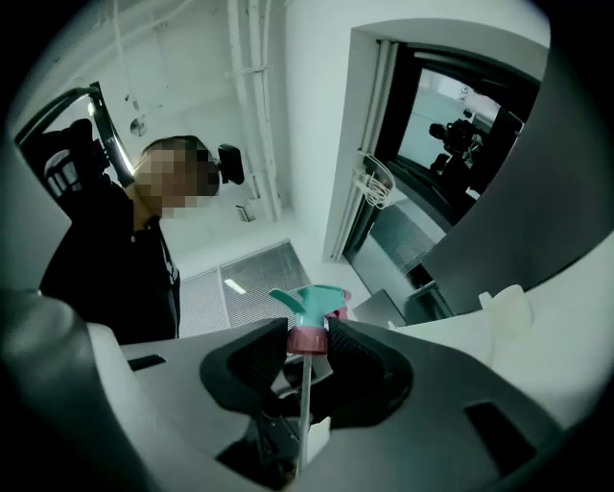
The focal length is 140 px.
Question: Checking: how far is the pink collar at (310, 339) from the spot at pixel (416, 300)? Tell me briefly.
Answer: Best guess: 2.0 m.

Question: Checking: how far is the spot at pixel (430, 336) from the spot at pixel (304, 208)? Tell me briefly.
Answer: Best guess: 1.8 m.

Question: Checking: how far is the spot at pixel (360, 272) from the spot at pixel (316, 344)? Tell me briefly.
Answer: Best guess: 1.9 m.

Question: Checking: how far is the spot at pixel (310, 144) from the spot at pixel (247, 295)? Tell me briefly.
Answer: Best guess: 1.8 m.

